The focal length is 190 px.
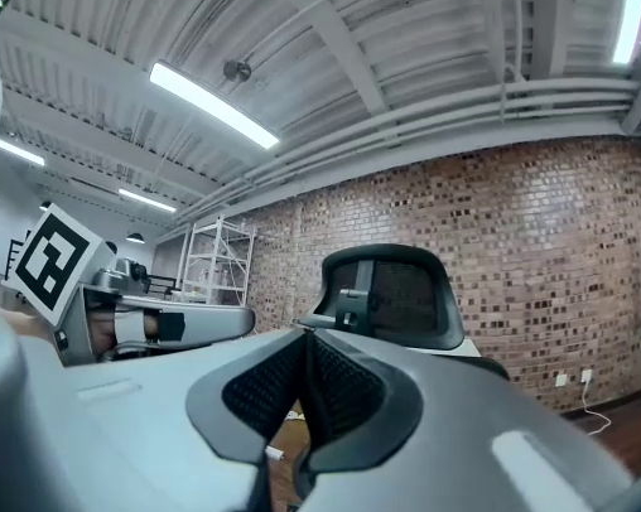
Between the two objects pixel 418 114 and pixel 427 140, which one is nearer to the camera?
pixel 418 114

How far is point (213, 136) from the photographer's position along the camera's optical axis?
6.320ft

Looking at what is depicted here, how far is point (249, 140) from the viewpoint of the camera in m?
2.09

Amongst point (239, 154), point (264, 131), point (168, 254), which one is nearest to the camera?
point (264, 131)

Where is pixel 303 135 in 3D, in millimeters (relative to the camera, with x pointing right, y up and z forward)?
(-209, 1532, 2133)

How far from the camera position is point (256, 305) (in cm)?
255.4

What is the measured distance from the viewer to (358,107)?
1664mm

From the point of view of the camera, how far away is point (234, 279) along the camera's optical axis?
2876 millimetres

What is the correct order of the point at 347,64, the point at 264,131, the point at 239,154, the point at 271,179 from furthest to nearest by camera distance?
1. the point at 271,179
2. the point at 239,154
3. the point at 264,131
4. the point at 347,64

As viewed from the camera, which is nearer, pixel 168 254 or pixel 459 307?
pixel 459 307

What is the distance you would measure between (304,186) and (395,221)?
4.357ft

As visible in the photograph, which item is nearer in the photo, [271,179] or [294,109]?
[294,109]

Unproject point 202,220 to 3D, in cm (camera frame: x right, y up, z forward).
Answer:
(-288.4, 82.7, 412.3)

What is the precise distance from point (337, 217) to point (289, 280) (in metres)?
0.95

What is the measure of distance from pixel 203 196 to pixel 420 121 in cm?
366.8

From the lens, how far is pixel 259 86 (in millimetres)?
1416

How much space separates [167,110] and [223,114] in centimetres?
107.7

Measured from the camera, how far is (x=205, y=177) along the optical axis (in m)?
3.10

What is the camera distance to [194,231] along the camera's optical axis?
108.50 inches

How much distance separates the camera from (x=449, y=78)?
1154 millimetres

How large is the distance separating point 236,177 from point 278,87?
203.4 cm

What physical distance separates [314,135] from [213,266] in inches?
84.03

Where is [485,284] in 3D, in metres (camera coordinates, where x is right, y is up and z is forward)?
(1.264, -0.250, 1.227)
